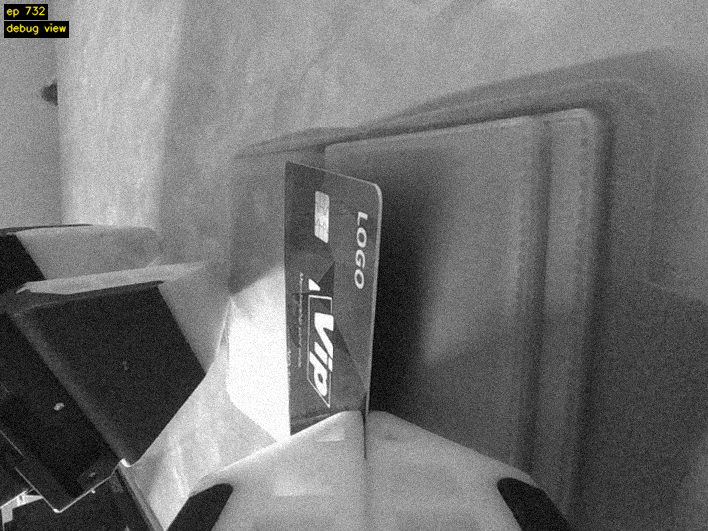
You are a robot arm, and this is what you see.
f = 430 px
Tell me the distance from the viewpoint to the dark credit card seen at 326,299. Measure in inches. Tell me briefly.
Estimated at 4.2 inches.
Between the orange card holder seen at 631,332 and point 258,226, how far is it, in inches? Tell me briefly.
approx 4.8 inches
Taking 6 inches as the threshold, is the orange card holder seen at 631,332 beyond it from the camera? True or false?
false
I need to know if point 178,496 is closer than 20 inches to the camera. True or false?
true
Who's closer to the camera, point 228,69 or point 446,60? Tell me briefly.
Point 446,60, I think.
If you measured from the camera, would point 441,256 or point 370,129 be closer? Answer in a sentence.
Point 441,256 is the nearer one.
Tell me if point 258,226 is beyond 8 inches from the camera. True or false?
false
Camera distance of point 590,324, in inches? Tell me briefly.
2.8 inches, roughly.
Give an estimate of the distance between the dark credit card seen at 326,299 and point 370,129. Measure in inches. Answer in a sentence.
That's roughly 1.8 inches.
